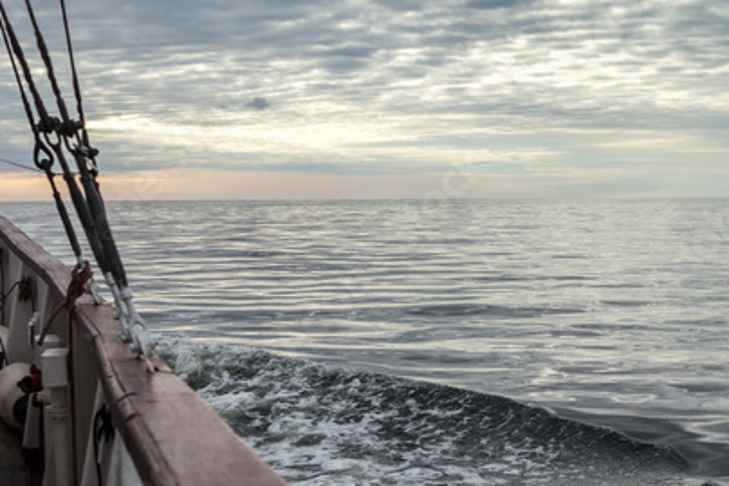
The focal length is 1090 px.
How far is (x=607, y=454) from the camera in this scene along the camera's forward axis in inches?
343

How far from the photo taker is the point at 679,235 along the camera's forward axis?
54616 mm

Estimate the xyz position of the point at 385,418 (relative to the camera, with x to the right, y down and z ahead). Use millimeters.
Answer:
(213, 1620, 10191)

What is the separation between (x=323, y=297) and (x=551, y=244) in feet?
75.2

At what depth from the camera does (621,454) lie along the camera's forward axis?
8.71 meters

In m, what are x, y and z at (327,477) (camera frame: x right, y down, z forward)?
(-0.25, 1.73, 8.21)

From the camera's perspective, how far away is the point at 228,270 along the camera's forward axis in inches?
1187

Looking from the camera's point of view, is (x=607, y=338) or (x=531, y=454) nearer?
(x=531, y=454)

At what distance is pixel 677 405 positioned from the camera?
1074 cm

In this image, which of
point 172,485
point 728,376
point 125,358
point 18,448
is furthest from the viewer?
point 728,376

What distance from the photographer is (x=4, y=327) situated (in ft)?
24.2

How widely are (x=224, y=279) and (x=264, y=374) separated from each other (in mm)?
14938

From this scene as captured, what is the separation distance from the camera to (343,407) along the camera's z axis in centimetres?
1071

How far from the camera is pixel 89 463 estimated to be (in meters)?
2.94

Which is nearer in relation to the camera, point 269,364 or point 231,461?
point 231,461

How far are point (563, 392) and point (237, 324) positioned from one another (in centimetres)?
768

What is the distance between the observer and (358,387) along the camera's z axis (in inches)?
451

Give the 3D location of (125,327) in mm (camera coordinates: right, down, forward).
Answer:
(-589, 215, 2899)

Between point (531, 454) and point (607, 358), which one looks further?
point (607, 358)

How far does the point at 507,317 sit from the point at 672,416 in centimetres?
805

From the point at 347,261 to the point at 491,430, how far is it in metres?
23.1

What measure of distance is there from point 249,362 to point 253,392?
4.88ft

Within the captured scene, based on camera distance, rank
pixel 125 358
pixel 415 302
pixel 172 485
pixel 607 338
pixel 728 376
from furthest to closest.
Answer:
pixel 415 302
pixel 607 338
pixel 728 376
pixel 125 358
pixel 172 485
